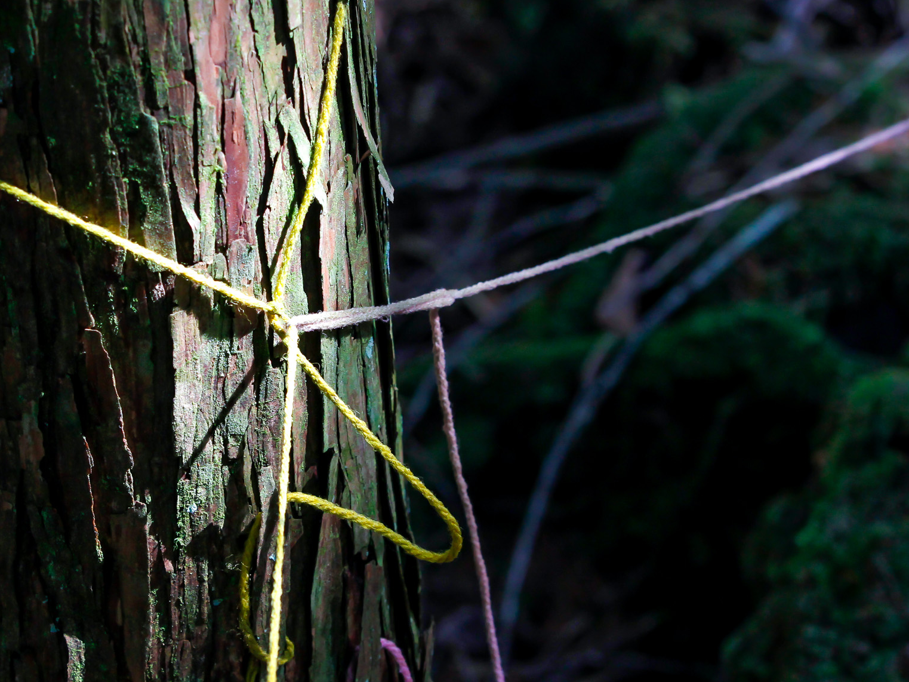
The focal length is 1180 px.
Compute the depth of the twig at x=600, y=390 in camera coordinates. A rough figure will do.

About 78 cm.

